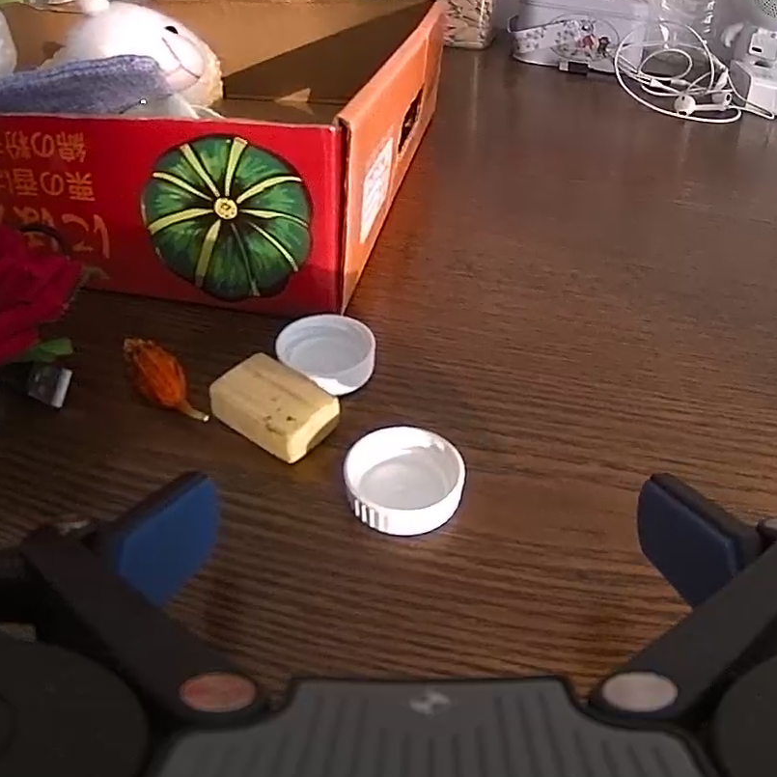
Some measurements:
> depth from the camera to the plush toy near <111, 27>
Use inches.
Estimated at 9.9 inches.
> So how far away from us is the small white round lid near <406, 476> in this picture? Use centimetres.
The small white round lid near <406, 476> sits about 17.8 centimetres away.
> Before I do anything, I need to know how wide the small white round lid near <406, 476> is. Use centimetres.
Around 3.0 centimetres, I'd say.
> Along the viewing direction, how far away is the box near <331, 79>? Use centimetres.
41.7 centimetres.
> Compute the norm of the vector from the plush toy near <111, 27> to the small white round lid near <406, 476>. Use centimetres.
About 21.2 centimetres.
